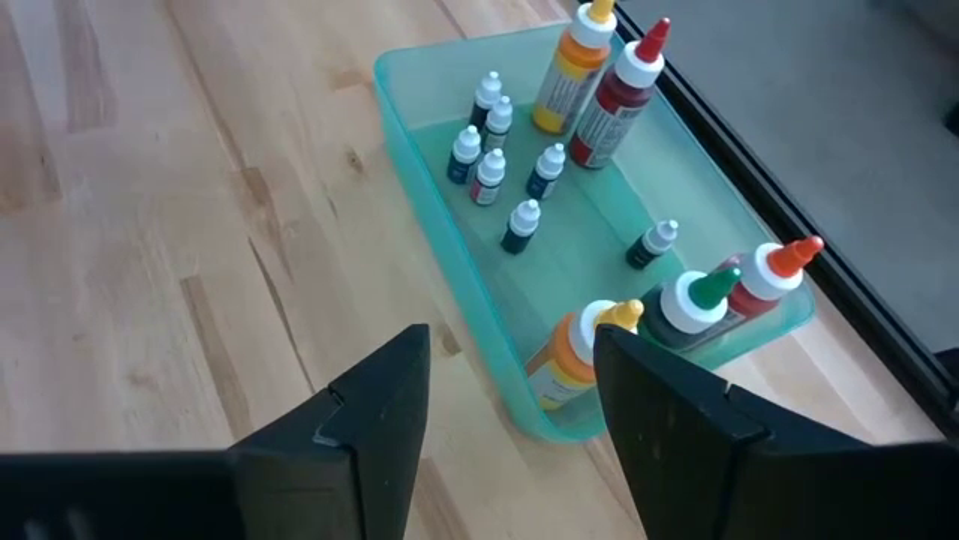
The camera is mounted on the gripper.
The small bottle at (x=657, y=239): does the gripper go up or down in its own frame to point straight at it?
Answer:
down
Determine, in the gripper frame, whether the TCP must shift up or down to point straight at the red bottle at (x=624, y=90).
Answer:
up
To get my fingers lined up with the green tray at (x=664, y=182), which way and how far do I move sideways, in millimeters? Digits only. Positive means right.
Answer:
+132
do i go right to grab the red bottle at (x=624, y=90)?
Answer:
yes
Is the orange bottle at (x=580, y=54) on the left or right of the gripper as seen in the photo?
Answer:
right
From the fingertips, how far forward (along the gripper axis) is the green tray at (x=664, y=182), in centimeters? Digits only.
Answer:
28
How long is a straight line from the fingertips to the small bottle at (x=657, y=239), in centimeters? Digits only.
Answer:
23
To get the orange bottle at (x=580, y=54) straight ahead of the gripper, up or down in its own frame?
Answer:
up
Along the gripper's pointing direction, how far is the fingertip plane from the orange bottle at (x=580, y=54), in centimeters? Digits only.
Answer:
25
